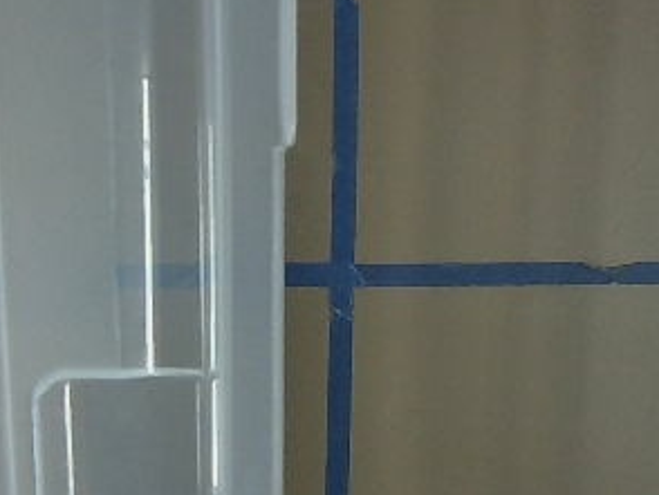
please estimate depth for pixel (292, 166)
41.6 cm.
Estimate depth: pixel (288, 236).
42.2 cm.
Pixel (624, 218) is how far from the camera?
43.4 cm.
What's the camera's distance to pixel (198, 375)?
43.2 cm.
